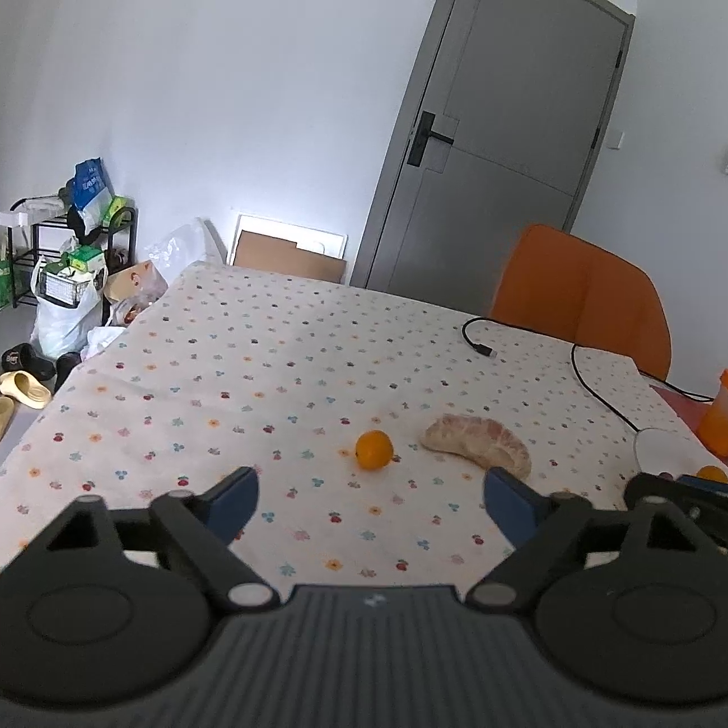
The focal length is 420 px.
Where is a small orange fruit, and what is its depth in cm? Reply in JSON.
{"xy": [373, 448], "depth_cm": 26.4}
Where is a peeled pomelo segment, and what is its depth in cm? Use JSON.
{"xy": [477, 443], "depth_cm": 30.9}
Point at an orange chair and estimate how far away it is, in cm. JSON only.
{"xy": [582, 292], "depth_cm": 80.7}
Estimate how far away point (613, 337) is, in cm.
81.5
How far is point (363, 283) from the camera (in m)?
1.791
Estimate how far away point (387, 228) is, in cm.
167.5
